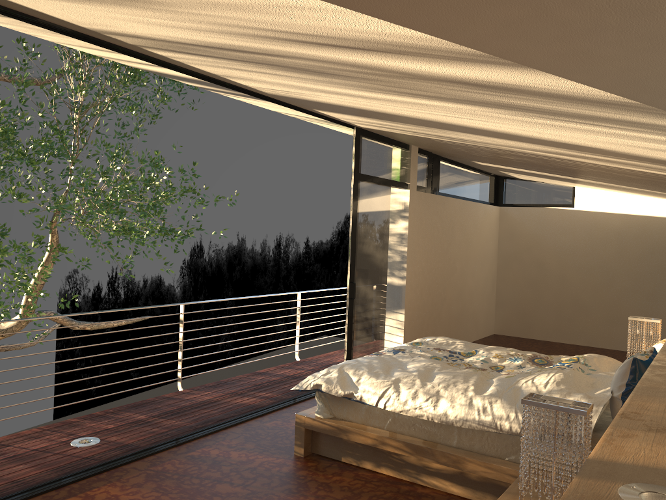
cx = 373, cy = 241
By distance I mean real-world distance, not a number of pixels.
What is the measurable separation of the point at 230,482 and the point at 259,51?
2.38 meters

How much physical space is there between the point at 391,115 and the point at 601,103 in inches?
75.3

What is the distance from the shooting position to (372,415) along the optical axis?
355 cm

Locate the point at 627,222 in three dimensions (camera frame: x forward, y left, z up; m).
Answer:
(7.96, -3.53, 0.25)

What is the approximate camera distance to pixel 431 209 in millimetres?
6880

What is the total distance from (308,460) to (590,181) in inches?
194

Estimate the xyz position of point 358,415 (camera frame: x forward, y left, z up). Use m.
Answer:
(3.61, 0.10, -1.09)

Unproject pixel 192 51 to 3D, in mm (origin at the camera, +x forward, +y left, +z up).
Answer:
(3091, 973, 1022)

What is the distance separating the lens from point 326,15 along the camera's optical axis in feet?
6.46

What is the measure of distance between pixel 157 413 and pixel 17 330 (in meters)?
6.66

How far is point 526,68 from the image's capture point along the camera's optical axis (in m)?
2.19

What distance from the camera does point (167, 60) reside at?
11.7 feet

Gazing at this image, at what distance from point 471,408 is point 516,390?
0.88 feet

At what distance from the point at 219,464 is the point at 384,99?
97.4 inches

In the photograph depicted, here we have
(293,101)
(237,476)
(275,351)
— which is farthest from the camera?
(275,351)

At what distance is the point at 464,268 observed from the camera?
7809 millimetres

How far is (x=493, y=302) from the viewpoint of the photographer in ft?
29.1

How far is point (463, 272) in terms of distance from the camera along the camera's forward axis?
7.80 m

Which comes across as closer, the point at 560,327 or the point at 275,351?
the point at 560,327

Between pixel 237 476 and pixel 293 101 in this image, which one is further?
pixel 293 101

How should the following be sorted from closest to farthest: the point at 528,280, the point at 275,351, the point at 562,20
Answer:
the point at 562,20, the point at 528,280, the point at 275,351

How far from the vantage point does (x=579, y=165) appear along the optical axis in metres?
5.32
